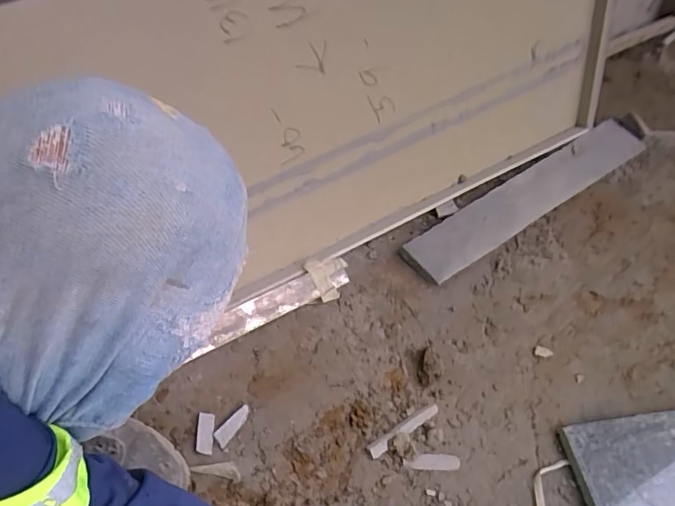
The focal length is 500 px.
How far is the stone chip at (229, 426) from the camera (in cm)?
63.8
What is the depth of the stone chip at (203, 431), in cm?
62.8
